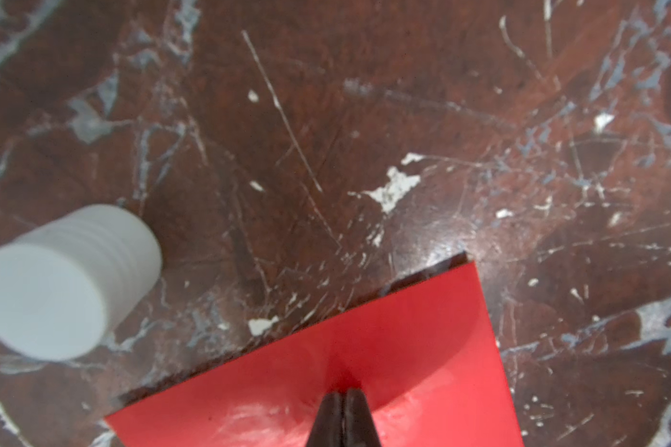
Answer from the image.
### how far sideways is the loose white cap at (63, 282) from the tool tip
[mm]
left 51 mm

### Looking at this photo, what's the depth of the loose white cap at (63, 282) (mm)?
around 58 mm

